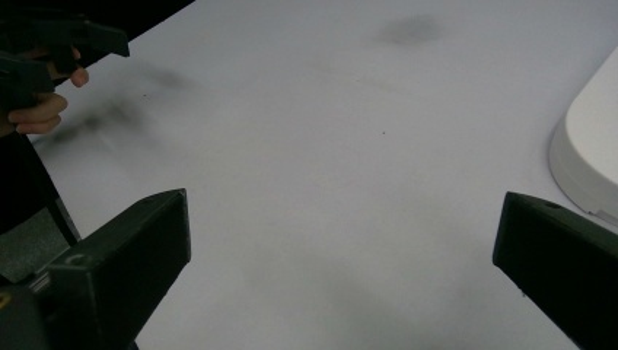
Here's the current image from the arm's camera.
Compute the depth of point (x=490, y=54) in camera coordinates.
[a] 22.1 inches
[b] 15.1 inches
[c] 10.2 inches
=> c
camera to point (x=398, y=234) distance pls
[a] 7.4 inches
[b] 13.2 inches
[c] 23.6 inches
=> a
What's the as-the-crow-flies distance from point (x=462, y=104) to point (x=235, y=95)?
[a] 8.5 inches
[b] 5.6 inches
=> a
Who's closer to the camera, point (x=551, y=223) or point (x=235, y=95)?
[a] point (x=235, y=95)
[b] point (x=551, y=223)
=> b
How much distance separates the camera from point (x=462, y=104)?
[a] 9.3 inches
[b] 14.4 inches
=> a
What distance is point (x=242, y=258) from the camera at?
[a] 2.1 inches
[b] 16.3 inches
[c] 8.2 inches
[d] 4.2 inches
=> c
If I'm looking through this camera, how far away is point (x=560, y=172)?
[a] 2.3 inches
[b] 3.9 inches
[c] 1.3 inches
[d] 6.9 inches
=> d
